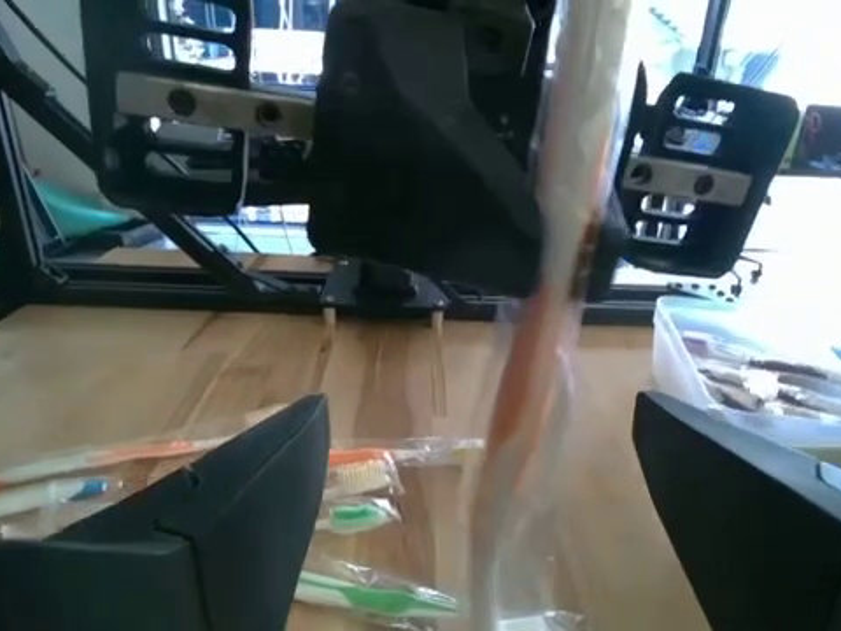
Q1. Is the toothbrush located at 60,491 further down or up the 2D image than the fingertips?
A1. down

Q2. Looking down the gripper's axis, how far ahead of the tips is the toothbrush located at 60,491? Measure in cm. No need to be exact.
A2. 17 centimetres

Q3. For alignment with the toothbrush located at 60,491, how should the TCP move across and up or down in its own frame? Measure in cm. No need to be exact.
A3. left by 23 centimetres, down by 15 centimetres

